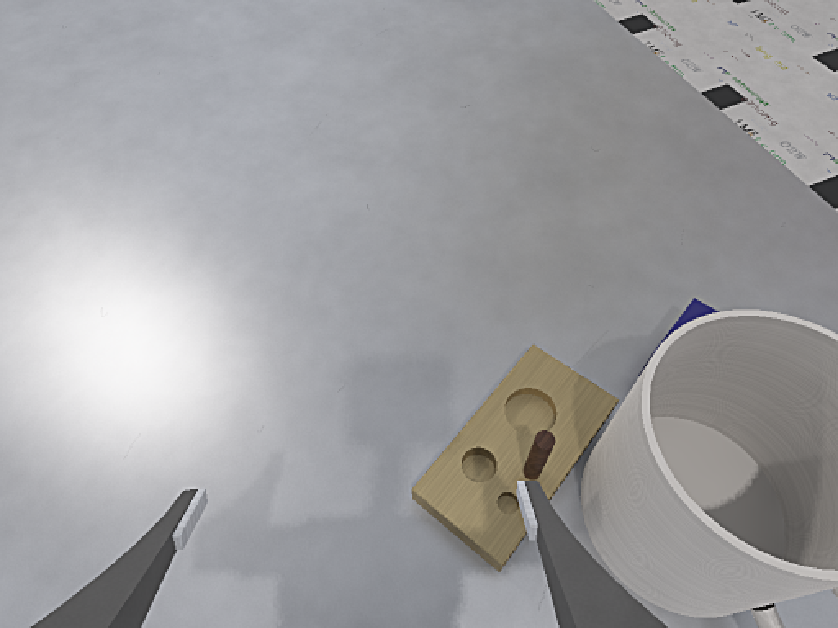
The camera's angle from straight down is 34 degrees.
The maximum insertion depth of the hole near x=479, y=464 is 1.1 cm.
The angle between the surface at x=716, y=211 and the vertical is 90 degrees.
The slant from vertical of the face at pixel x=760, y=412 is 0 degrees.
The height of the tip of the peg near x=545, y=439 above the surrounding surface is 4.3 cm.
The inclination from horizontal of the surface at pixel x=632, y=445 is 90 degrees.
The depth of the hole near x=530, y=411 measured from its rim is 0.8 cm.
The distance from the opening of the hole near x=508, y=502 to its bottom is 0.6 cm.
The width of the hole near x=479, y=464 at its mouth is 1.8 cm.
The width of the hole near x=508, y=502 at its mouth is 1.1 cm.
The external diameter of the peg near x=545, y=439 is 0.9 cm.
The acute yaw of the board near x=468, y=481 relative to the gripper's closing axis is 49 degrees.
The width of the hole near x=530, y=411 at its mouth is 2.8 cm.
